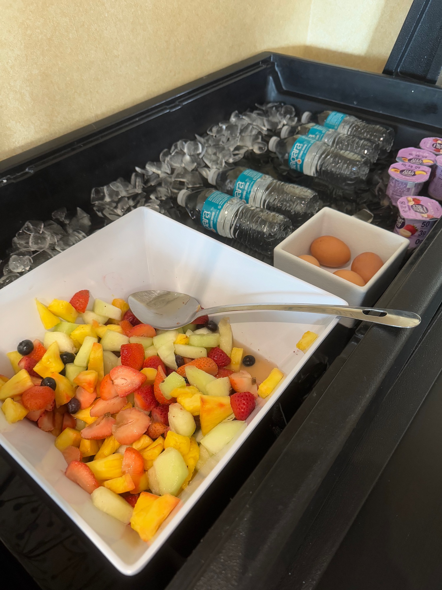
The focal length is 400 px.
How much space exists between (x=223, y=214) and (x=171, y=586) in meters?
0.71

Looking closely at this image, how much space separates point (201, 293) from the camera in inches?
31.0

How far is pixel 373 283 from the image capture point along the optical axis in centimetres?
73

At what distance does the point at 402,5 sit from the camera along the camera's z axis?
4.30 ft

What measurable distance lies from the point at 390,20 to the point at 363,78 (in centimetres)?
36

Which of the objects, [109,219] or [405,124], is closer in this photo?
[109,219]

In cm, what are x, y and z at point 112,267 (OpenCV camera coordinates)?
(-21, -5, 78)

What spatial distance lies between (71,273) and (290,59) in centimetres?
105

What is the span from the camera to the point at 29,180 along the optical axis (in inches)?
32.7

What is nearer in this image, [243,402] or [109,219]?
[243,402]

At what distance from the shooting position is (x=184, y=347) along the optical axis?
69cm

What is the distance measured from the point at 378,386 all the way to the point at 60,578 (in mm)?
465

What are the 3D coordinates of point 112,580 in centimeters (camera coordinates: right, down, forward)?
(-13, 34, 48)

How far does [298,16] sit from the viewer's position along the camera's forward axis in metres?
1.46

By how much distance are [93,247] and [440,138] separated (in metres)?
0.98

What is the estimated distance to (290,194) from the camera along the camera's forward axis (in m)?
1.00

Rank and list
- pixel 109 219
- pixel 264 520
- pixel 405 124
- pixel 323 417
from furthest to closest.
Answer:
pixel 405 124, pixel 109 219, pixel 323 417, pixel 264 520

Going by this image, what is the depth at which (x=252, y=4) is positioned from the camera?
1264 mm

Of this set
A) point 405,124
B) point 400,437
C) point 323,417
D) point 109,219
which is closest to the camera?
point 323,417

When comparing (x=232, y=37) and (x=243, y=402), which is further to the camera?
(x=232, y=37)

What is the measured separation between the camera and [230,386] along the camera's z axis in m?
0.63

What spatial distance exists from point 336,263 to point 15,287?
628 mm

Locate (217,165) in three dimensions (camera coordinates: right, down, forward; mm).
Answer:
(-9, -357, 1107)
